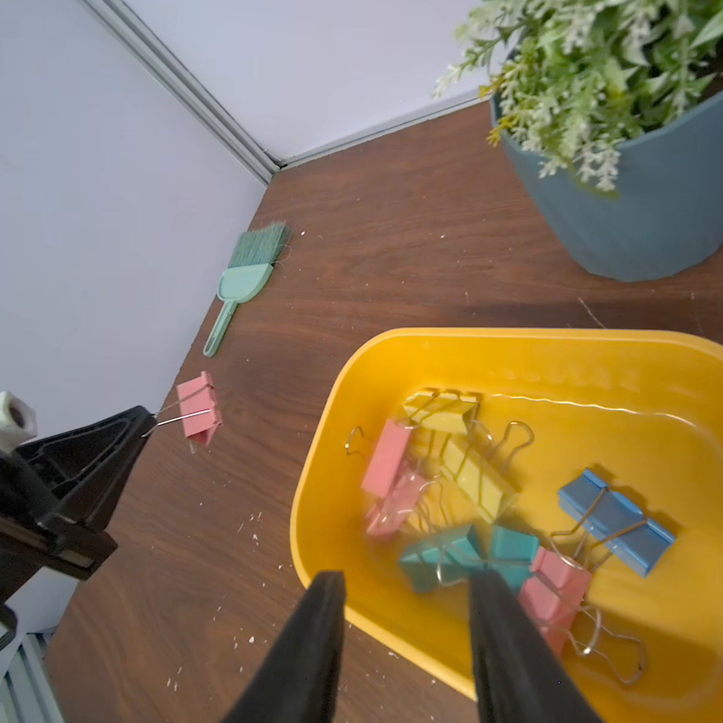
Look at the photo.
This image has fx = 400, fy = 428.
Prompt: the blue clip at pixel x=613, y=518 how wide
Measure in m.
Response: 0.028 metres

Prompt: How far does the pink clip at pixel x=552, y=593 lie from the point of view of this shot? Measure in m.
Response: 0.210 metres

Prompt: How far back from the lens is the yellow clip at pixel x=488, y=490? Measure in m.
Response: 0.253 metres

